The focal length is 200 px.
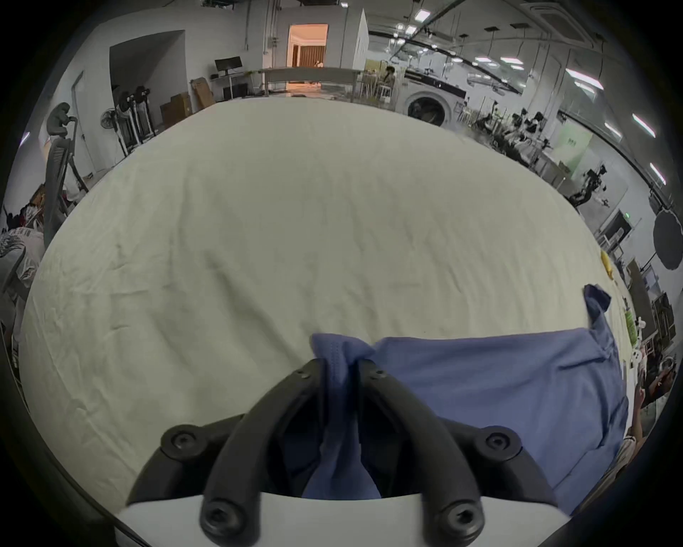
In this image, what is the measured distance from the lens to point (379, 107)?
3823 millimetres

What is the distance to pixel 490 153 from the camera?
50.3 cm

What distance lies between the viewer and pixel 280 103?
46.5 cm

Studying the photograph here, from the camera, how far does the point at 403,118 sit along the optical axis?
509mm

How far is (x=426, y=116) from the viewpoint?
139.6 cm

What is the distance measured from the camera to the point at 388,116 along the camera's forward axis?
485mm

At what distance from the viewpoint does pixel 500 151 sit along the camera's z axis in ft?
10.870

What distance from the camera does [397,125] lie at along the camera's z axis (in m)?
0.428

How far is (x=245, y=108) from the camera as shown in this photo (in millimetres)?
428
